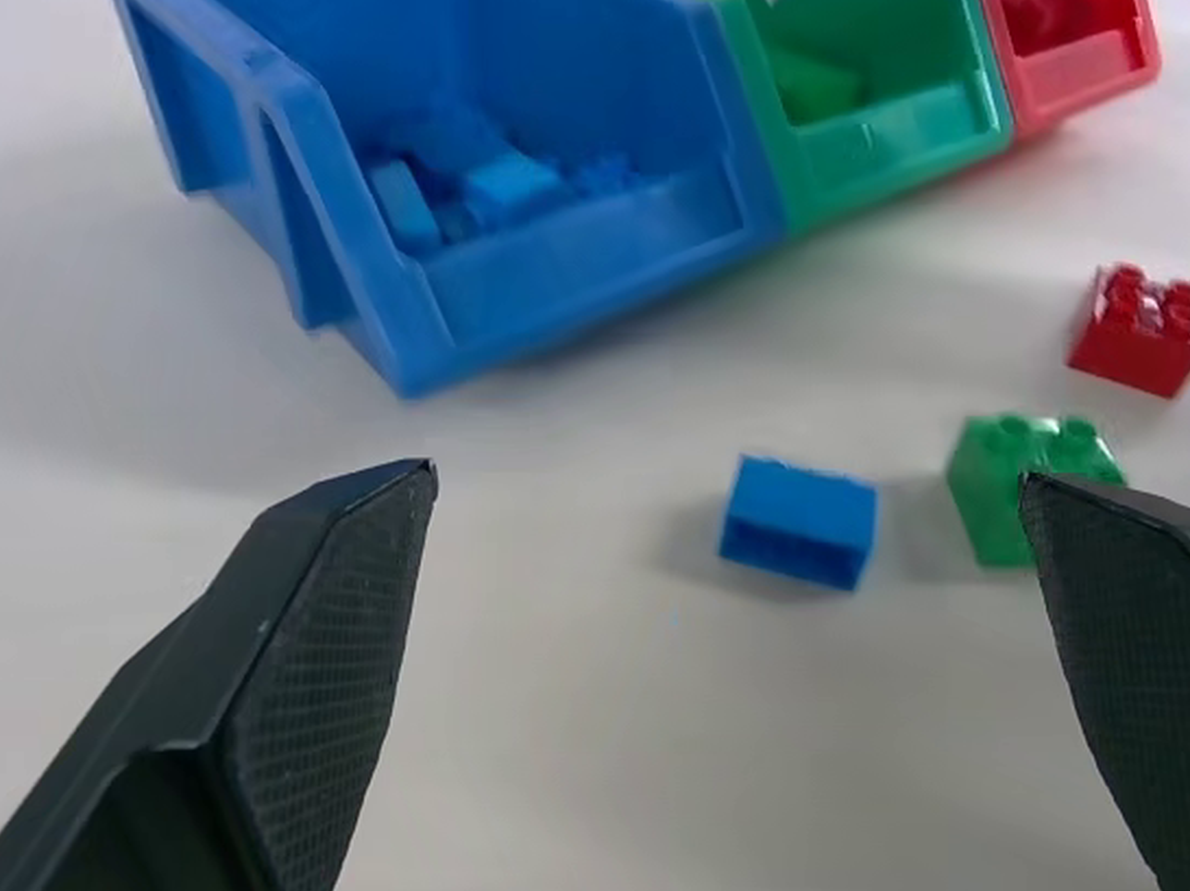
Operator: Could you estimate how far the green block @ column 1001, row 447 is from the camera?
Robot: 20 centimeters
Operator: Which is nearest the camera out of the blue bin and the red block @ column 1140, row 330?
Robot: The blue bin
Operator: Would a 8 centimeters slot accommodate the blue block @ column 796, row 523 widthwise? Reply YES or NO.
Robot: YES
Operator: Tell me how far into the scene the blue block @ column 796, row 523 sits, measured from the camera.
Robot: 18 centimeters
